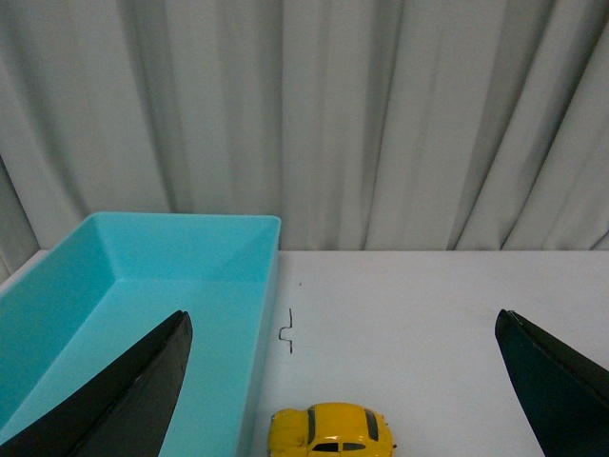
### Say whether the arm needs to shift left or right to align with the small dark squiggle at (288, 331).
Left for the small dark squiggle at (288, 331).

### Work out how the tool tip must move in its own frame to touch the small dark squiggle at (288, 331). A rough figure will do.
It's 0.03 m to the left, 0.25 m down and 0.25 m forward.

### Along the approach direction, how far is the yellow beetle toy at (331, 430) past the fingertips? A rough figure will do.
Estimated 0.10 m.

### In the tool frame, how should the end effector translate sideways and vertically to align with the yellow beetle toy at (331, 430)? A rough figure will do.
In gripper coordinates, pointing the fingers straight at the yellow beetle toy at (331, 430) calls for a shift of 0.01 m to the right and 0.21 m down.

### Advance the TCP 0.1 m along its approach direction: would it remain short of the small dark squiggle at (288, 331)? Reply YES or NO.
YES

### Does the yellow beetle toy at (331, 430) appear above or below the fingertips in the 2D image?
In the 2D image, the yellow beetle toy at (331, 430) is below the fingertips.

